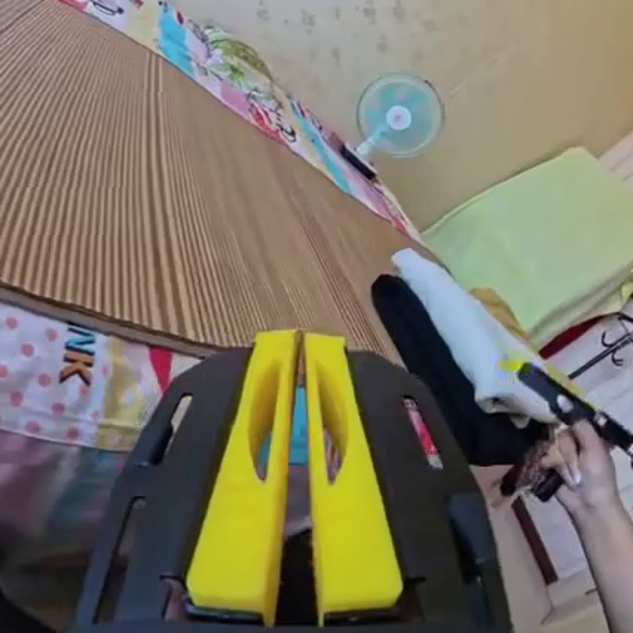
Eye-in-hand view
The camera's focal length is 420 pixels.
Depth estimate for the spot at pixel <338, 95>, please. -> 94.5 inches
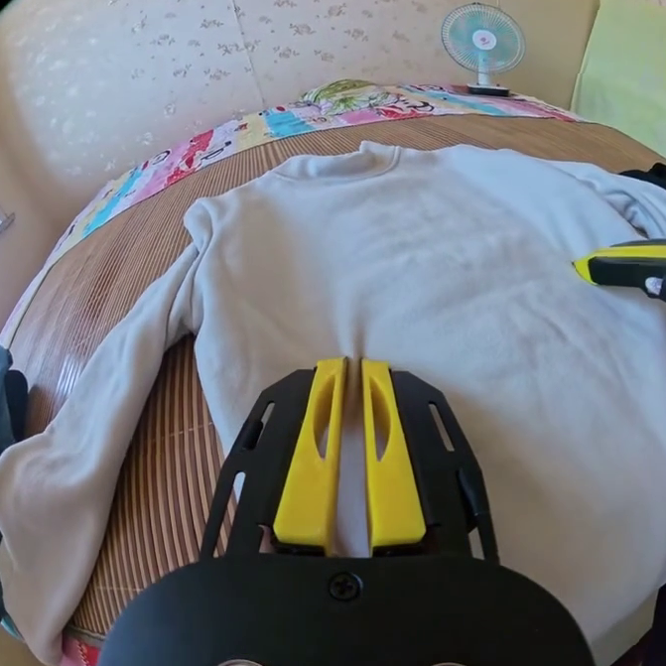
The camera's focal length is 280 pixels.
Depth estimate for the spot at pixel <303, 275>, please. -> 11.9 inches
